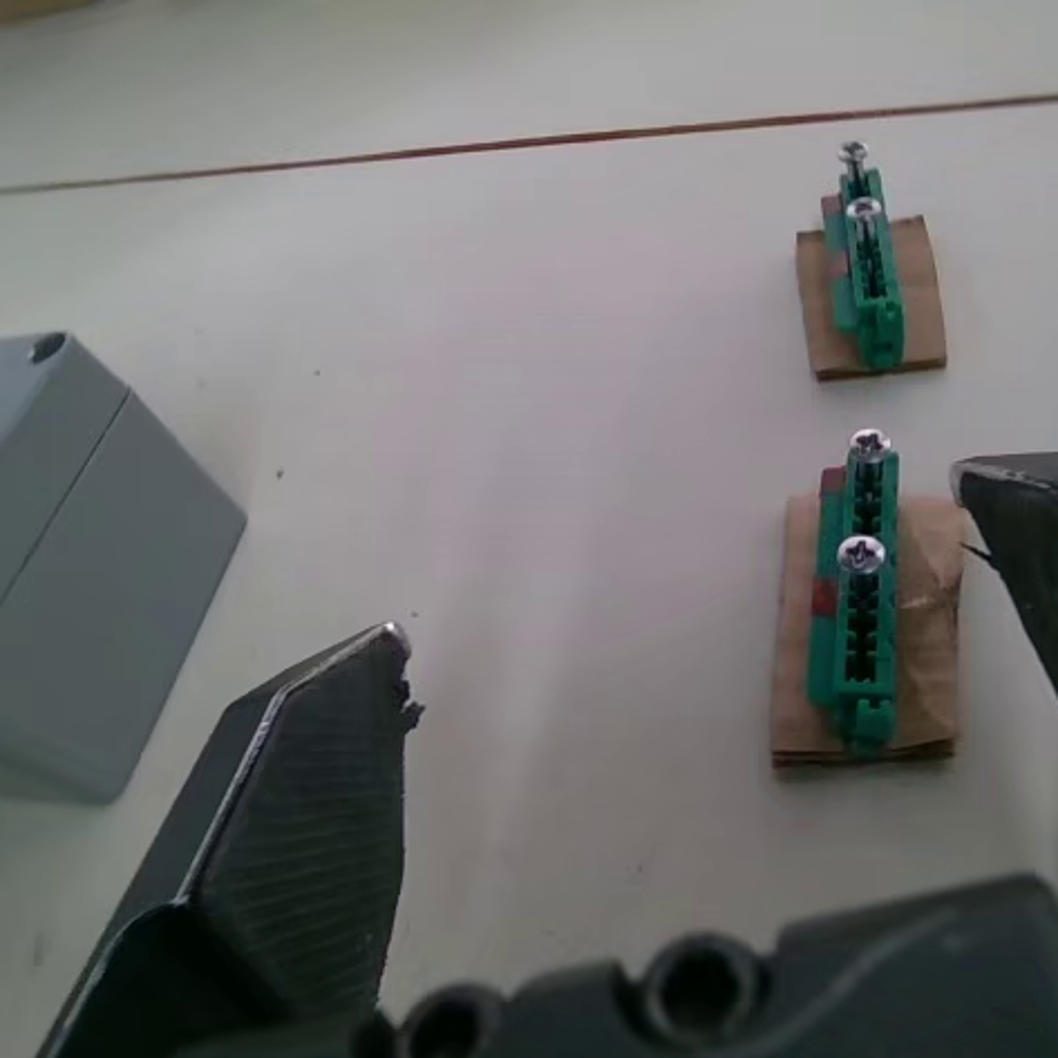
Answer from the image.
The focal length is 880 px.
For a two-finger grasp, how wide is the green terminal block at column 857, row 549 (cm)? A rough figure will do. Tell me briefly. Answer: Edge to edge, the green terminal block at column 857, row 549 spans 1 cm.
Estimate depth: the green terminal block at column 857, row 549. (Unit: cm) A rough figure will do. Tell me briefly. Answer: The green terminal block at column 857, row 549 is at a depth of 13 cm.
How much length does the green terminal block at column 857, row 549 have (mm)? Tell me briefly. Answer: The longest side of the green terminal block at column 857, row 549 is approximately 48 mm.
